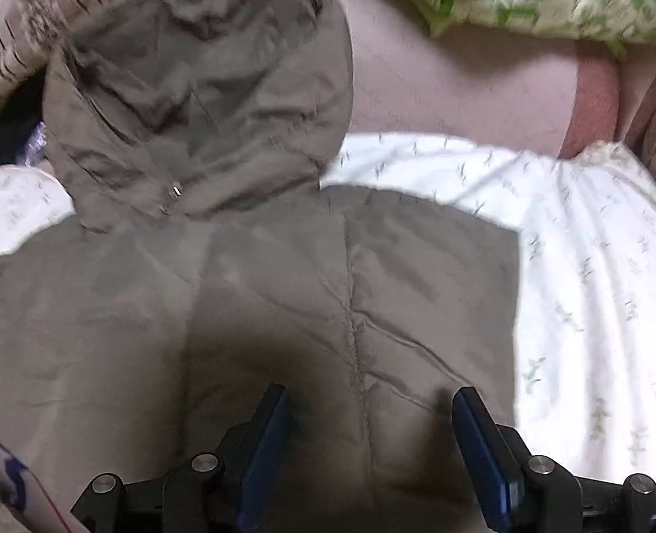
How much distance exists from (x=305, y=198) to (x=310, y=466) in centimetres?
17.6

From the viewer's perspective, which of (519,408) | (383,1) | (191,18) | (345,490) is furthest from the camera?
(383,1)

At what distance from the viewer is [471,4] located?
0.796 ft

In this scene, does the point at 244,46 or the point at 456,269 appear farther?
the point at 244,46

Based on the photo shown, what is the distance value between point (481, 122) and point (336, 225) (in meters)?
0.238

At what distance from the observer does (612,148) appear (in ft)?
1.124

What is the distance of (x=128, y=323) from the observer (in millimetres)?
198

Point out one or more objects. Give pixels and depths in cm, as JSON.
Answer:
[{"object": "pink blanket", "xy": [465, 82], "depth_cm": 32.5}, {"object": "hood", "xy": [201, 88], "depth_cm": 28.6}, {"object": "quilt", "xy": [641, 316], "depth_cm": 19.3}, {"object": "jacket", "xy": [271, 304], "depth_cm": 19.5}]

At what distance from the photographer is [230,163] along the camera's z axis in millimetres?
247

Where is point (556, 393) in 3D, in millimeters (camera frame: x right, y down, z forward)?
(132, 73, 170)

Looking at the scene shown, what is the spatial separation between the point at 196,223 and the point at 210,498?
8.07 inches

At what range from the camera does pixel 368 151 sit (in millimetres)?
339

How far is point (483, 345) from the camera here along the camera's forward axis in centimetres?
16.3

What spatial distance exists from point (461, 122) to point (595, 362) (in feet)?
0.922

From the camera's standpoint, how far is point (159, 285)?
0.213 meters

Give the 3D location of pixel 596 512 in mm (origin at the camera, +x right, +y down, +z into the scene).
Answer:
(59, 55, 50)

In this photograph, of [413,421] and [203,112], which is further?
[203,112]

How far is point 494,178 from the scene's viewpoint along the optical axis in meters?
0.307
